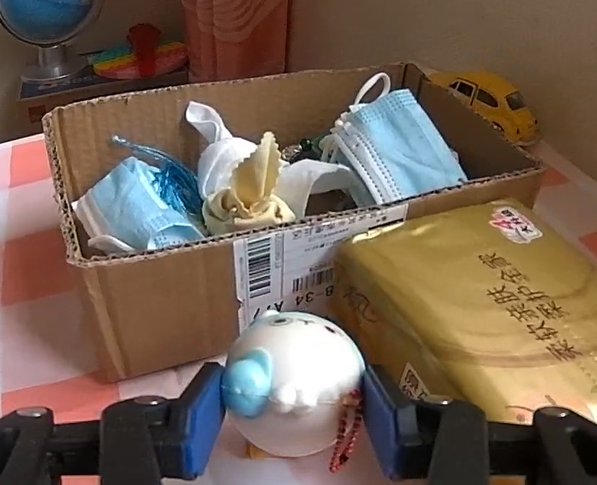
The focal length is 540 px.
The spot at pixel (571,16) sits 0.363 m from the camera.
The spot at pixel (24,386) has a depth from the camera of 0.212 m.
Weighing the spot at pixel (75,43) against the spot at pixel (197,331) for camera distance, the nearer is the spot at pixel (197,331).
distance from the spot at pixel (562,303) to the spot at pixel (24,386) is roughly 0.225 m
